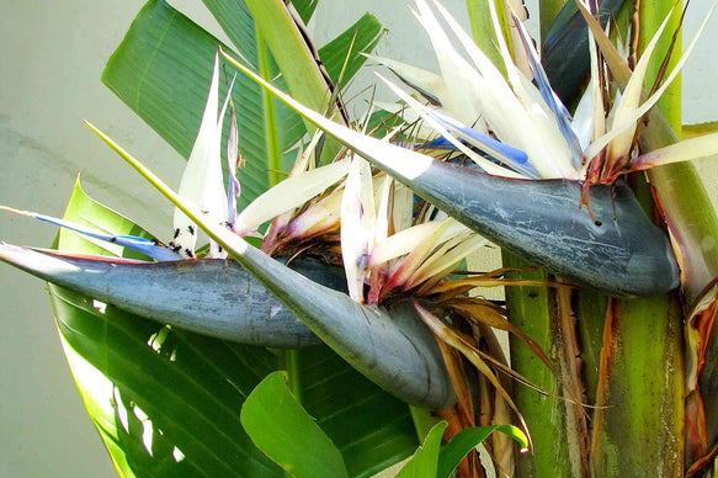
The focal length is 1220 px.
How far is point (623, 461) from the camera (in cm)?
88.5
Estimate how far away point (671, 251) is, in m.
0.835
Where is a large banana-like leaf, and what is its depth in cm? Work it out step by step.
Location: (189, 53)
Edge pixels: (105, 83), (373, 43)
Apparent size = sqrt((373 - 105)^2 + (83 - 43)^2) = 271 px
Physical size ≈ 27.1 cm
Depth = focal length * physical size / apparent size = 1220 * 27.1 / 271 = 122.0 cm
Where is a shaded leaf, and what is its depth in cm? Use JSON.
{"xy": [296, 441], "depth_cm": 82.9}
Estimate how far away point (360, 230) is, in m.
0.865
